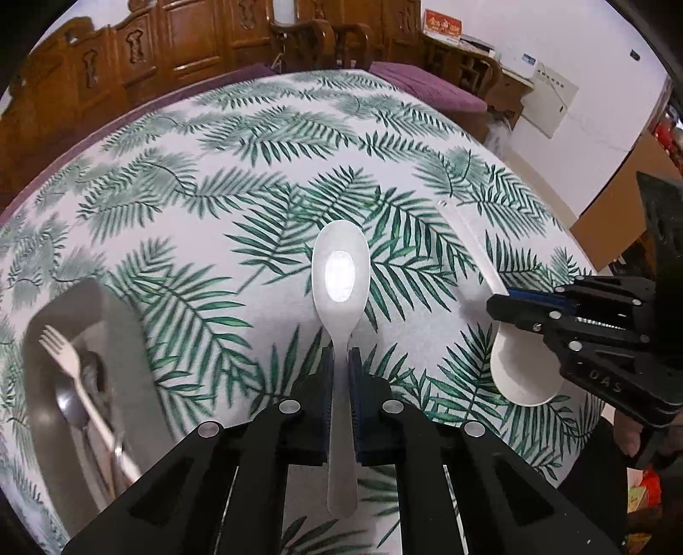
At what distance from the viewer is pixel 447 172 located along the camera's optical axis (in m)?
0.29

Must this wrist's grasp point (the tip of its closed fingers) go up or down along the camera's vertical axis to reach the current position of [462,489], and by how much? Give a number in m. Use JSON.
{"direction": "down", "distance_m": 0.021}

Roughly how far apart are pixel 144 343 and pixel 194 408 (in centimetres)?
6.6

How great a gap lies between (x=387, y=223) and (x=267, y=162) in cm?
15.2

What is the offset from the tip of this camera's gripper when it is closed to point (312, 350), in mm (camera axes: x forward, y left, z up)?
(41, 19, -5)

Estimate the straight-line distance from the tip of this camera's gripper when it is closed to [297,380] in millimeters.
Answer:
47

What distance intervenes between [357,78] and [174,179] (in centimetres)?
46.5

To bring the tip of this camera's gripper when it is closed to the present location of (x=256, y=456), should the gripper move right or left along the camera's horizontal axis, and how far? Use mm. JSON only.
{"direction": "left", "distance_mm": 22}

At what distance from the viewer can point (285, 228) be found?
0.713 feet

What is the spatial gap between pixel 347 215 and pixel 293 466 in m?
0.20

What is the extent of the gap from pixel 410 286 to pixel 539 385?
0.13 meters

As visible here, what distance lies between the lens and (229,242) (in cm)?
20.5

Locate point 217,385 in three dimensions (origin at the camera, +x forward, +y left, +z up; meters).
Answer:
(0.153, 0.082, -0.063)

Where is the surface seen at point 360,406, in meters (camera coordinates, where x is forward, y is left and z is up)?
(0.083, -0.006, -0.039)

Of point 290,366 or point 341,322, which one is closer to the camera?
point 341,322

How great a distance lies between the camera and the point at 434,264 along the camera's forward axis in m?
0.22

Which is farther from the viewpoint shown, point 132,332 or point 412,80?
point 412,80

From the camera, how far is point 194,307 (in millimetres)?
175

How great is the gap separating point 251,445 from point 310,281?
14.5 cm

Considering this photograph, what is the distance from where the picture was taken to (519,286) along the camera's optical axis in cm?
21.5

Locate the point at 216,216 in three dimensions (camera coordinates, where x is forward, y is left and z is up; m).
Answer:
(0.218, 0.116, 0.069)

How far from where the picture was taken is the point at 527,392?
133mm

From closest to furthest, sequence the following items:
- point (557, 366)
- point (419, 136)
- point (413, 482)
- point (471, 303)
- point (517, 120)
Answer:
point (413, 482), point (557, 366), point (471, 303), point (419, 136), point (517, 120)

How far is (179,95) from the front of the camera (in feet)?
2.06

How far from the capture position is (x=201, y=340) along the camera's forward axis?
165 millimetres

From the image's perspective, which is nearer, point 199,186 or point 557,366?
point 557,366

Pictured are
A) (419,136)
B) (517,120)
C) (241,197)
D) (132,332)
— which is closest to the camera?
(132,332)
